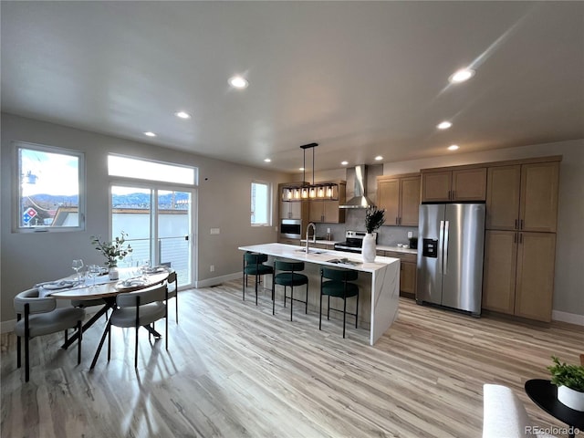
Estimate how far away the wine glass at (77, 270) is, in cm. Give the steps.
Opposite edges: (78, 258), (78, 281)
Actual size ≈ 26.6 cm
Apparent size = 281 - 258 = 23 px
Focal length ≈ 240 px
Distance = focal length × actual size / apparent size = 240 × 26.6 / 23 = 277.6 cm
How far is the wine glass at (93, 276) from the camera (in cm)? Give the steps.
Opposite edges: (94, 264), (92, 286)
Actual size ≈ 27.3 cm
Apparent size = √((94 - 92)² + (286 - 264)²) = 22 px
Distance = focal length × actual size / apparent size = 240 × 27.3 / 22 = 297.8 cm
